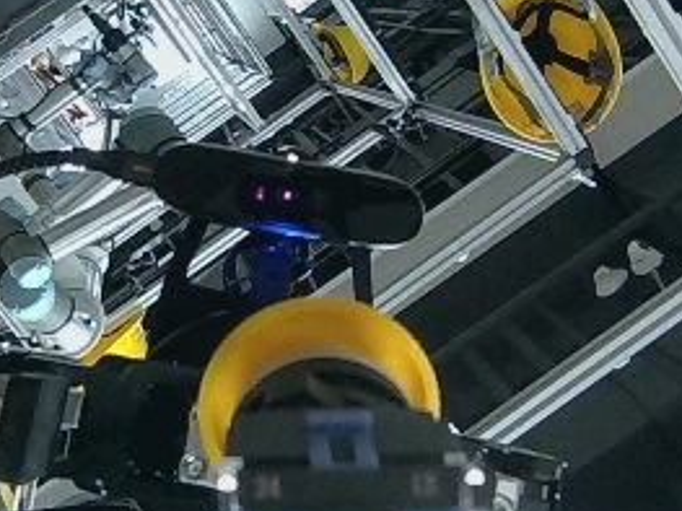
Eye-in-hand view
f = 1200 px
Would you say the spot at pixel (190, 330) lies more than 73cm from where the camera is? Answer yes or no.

No.

